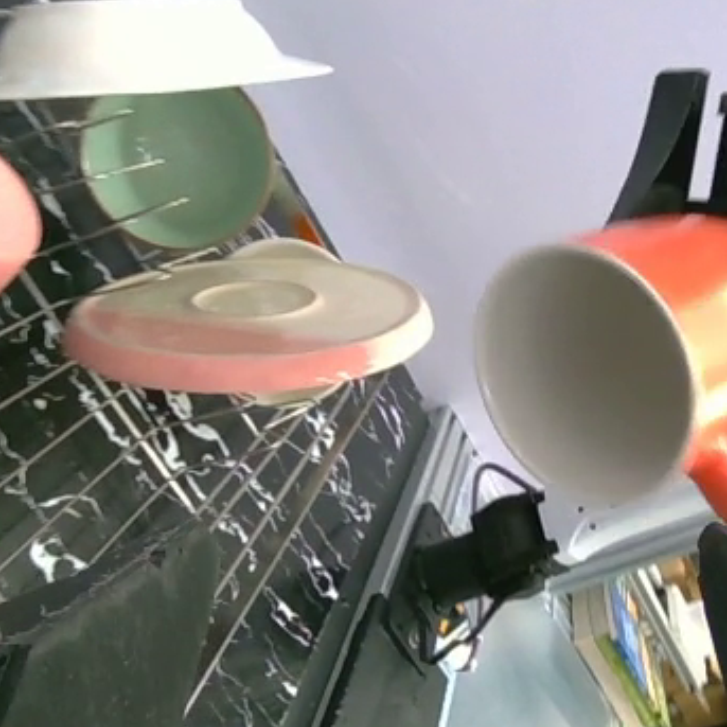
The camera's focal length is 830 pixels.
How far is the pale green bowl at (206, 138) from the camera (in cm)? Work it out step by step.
Real size ≈ 12.0 cm
Edges: (86, 177), (276, 163)
Apparent size = √((276 - 86)² + (177 - 163)²) = 191 px
Depth = focal length · real size / apparent size = 830 · 12.0 / 191 = 52.1 cm
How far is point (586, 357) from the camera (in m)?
0.242
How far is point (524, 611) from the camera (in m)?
1.022
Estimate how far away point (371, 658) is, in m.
0.672
